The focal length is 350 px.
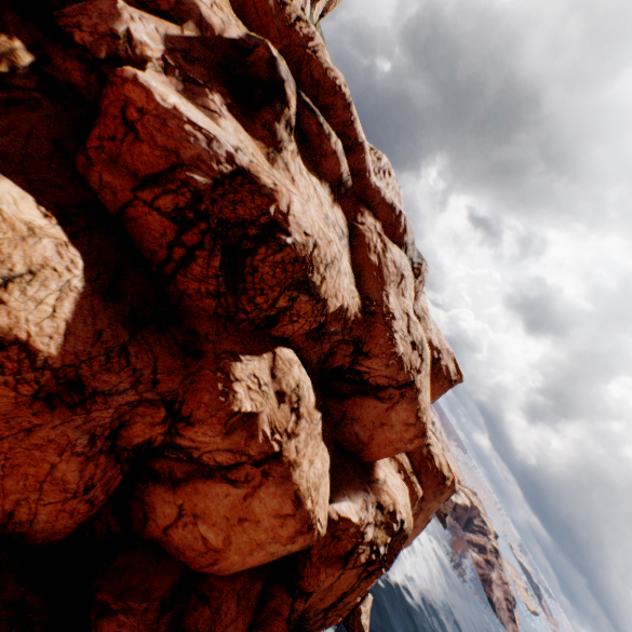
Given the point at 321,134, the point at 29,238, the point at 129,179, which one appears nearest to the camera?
the point at 29,238

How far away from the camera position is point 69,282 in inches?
560

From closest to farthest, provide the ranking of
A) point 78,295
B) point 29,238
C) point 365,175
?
1. point 29,238
2. point 78,295
3. point 365,175

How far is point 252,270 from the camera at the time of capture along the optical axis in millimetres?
20625

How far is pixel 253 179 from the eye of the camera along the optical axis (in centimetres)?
1997

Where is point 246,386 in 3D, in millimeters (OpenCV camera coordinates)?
(-4067, 4145, 20627)

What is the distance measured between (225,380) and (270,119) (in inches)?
727

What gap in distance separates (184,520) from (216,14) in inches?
1352

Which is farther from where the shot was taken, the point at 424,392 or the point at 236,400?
the point at 424,392

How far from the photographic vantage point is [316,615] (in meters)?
33.2

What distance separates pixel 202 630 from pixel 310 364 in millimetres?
18294

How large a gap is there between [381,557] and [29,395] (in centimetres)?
3074

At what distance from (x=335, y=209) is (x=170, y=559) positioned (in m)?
28.9

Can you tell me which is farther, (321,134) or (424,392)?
(424,392)

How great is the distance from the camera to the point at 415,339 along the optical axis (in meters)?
33.6

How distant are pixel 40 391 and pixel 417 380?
1125 inches

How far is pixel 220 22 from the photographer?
2422cm

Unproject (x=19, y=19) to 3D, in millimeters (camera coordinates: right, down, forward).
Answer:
(-14372, -14407, 16782)

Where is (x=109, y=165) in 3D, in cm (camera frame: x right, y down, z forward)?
(-1072, -783, 1803)

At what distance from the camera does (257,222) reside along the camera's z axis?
19430 millimetres

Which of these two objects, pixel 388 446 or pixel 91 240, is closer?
pixel 91 240

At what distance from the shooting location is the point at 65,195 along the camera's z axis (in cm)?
1632

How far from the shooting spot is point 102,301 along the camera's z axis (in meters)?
15.7
